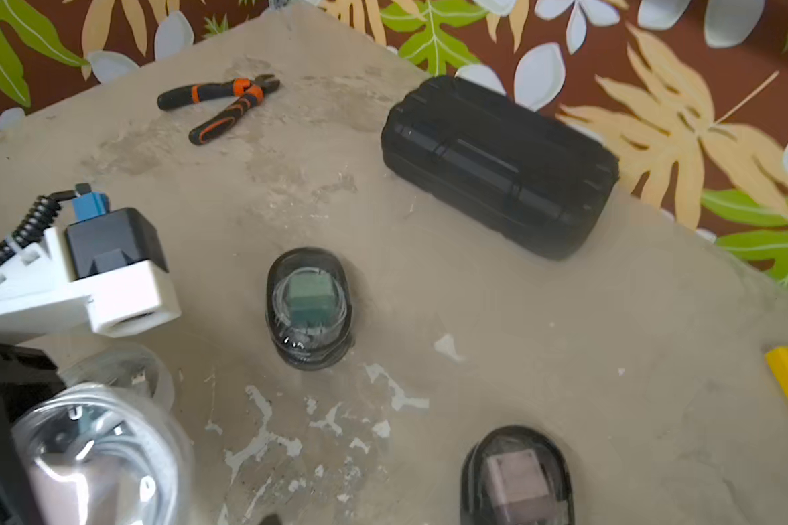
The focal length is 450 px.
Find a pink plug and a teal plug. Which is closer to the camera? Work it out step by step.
Pink plug: at (519, 501), depth ≈ 32.6 cm
Teal plug: at (307, 306), depth ≈ 40.0 cm
Depths: 32.6 < 40.0
Closer to the camera: pink plug
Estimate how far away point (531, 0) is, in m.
0.537
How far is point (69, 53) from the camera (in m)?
0.608
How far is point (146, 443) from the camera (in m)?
0.184
